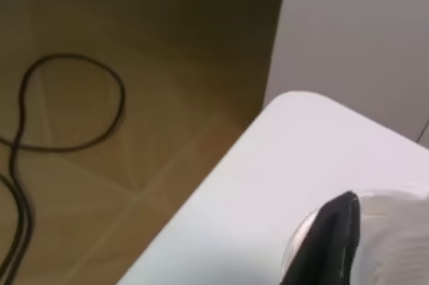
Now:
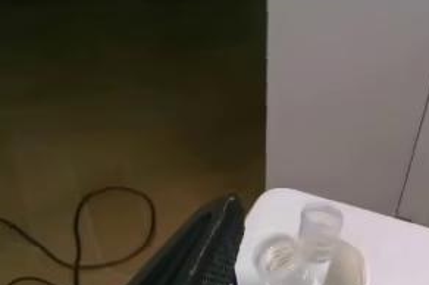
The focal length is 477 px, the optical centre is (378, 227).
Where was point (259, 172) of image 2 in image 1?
[257, 74]
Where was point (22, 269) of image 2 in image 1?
out of view
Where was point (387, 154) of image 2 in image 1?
[417, 82]
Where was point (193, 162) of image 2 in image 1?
[179, 45]
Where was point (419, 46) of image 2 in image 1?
out of view
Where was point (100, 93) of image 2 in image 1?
out of view
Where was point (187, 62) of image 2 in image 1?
out of view
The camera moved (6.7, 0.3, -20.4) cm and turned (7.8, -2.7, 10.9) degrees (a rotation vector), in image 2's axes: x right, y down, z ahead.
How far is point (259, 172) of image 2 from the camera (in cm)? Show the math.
In image 1: (257, 74)
Lens distortion: small
With the camera's turn undone = (257, 74) rotated by (-7.8, 2.7, -10.9) degrees = (264, 166)
Shift in y = 166 - 172 = -6 px, too small to triangulate
Depth by eye ≈ 164.2 cm
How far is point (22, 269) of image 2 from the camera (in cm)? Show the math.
In image 1: out of view, so can't triangulate
Depth by eye ≈ 124.8 cm
